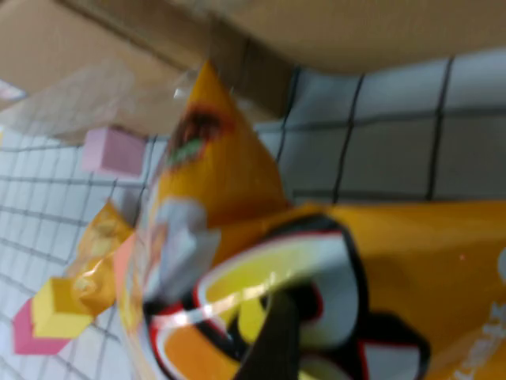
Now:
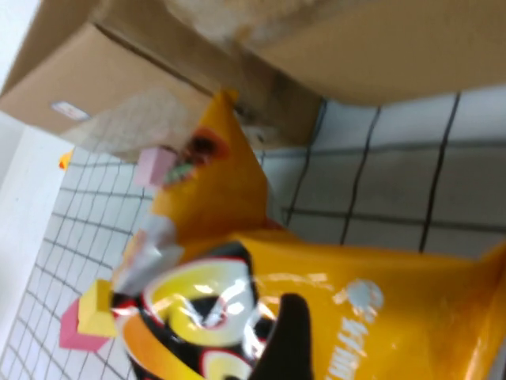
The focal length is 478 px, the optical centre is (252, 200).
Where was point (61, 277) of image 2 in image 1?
[6, 275]
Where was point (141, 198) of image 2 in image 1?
[90, 184]
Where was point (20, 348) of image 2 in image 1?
out of view
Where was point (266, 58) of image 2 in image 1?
[244, 23]
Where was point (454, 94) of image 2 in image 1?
[447, 59]
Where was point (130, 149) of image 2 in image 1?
[73, 130]
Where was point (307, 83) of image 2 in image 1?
[286, 50]
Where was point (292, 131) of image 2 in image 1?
[265, 105]
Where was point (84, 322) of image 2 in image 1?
[41, 325]
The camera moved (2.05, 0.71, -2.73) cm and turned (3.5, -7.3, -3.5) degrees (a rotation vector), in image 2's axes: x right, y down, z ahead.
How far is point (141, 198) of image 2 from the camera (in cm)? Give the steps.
In image 1: (90, 184)
Lens distortion: small
With the camera's turn undone = (90, 184) rotated by (-3.5, 7.3, 3.5) degrees = (156, 206)
Disparity in x = 156 − 141 = 15 px
Pixels from centre = 156 − 252 = -96 px
Depth = (focal length × move right − pixels from centre × move ahead) / disparity = (478 × 2.05 − (-96) × (-2.73)) / 15 = (979.9 − 262.08) / 15 = 717.82 / 15 = 47.9 cm
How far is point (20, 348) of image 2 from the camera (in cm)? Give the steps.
In image 1: out of view, so can't triangulate
Depth by eye ≈ 59.4 cm
